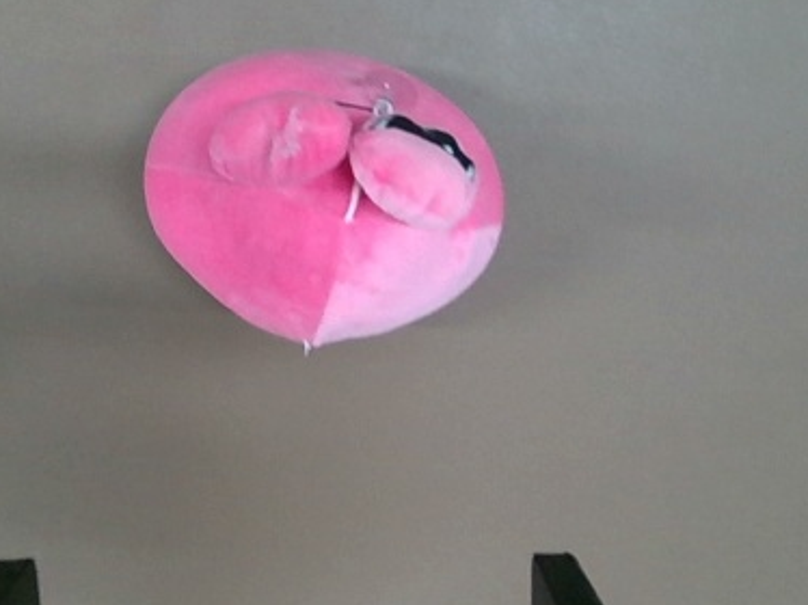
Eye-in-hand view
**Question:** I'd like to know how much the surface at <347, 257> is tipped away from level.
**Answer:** 18°

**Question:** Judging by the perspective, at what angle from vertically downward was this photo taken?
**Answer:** 16°

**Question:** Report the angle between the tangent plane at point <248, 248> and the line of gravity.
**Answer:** 57°

